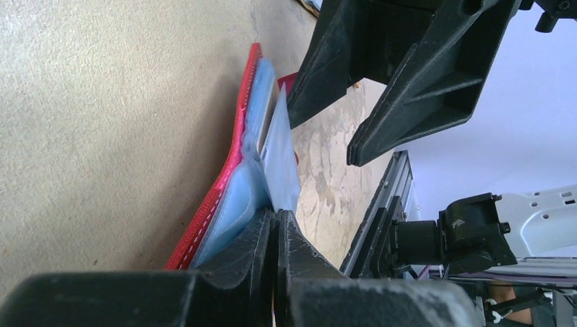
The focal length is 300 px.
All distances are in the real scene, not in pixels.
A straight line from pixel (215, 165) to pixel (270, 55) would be 11.0cm long.
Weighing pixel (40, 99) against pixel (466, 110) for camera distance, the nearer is pixel (40, 99).
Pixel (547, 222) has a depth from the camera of 31.7cm.
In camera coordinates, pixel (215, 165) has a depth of 16.5cm.
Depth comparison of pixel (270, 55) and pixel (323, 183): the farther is pixel (323, 183).
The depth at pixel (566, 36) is 48.9cm.
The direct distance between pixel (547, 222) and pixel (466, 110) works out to 26.2cm.
